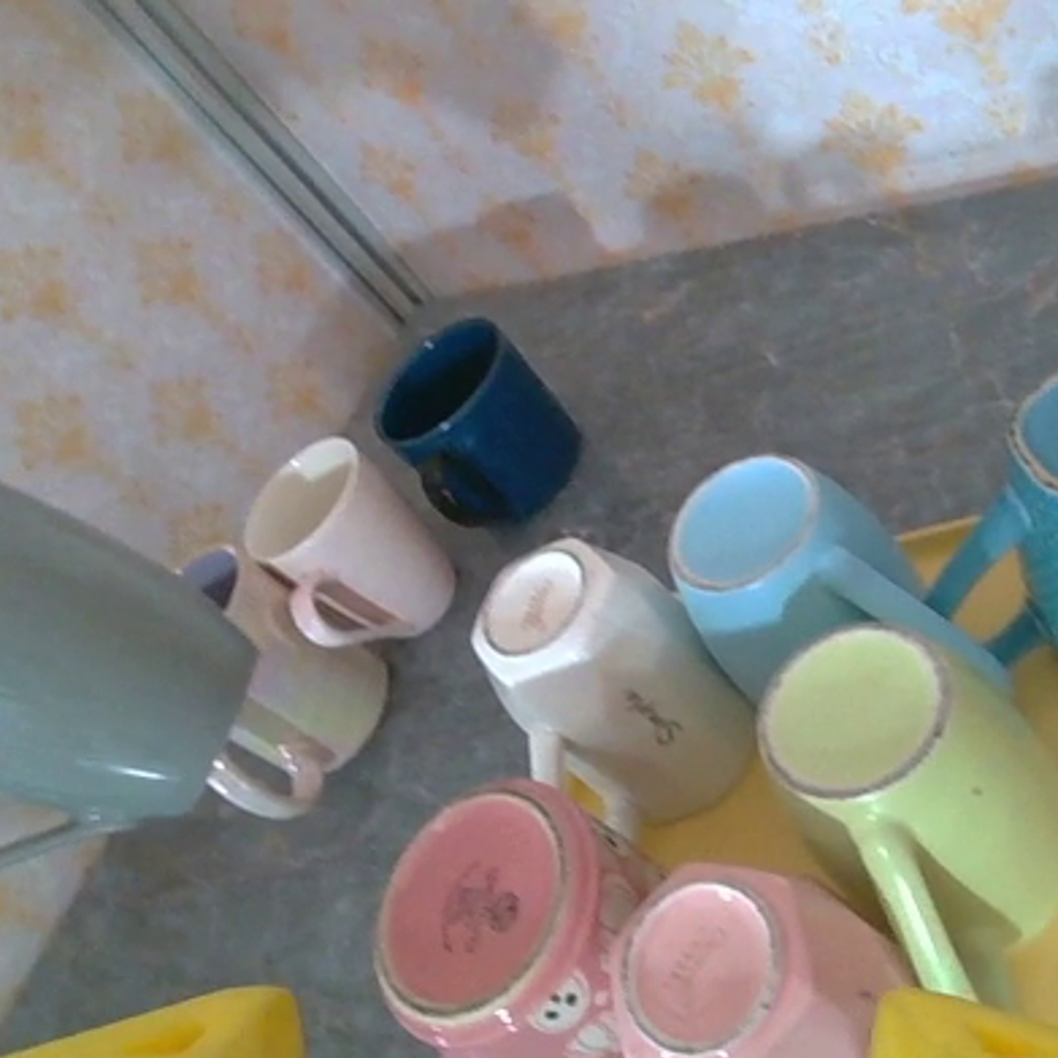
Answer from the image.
Operator: In this wrist-camera image, is the pale pink mug at 510,891 closer to the camera than the navy mug at 469,412 or farther from it? Format: JSON
Robot: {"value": "closer"}
Operator: Judging by the image, which way, down or up, should the navy mug at 469,412 go to reach the pale pink mug at 510,891? Format: JSON
Robot: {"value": "down"}
Operator: Is the navy mug at 469,412 narrow enough to be grasped by fingers that can open only to 8.5 centimeters? Format: JSON
Robot: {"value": false}
